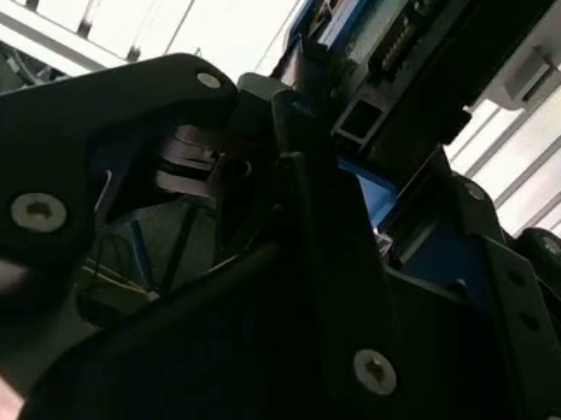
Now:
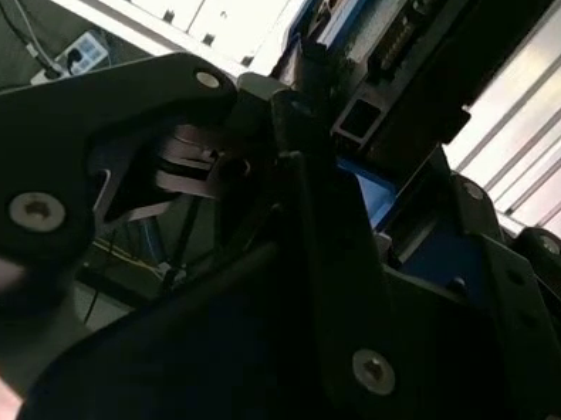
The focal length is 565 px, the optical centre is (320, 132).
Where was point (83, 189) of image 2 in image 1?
on the gripper
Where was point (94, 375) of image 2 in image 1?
on the gripper
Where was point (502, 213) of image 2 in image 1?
hidden
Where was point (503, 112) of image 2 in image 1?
[528, 163]
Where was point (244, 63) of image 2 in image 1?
hidden
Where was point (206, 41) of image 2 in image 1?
hidden
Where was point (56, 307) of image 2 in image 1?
on the gripper
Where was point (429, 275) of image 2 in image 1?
on the gripper
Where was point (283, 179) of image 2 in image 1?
on the gripper
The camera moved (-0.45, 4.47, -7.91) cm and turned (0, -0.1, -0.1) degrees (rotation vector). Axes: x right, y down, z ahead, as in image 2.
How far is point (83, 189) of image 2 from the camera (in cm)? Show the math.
In image 1: it moves with the camera, so can't triangulate
Depth ≈ 7.7 cm
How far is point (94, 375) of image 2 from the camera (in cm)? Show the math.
In image 1: it moves with the camera, so can't triangulate
Depth ≈ 6.0 cm
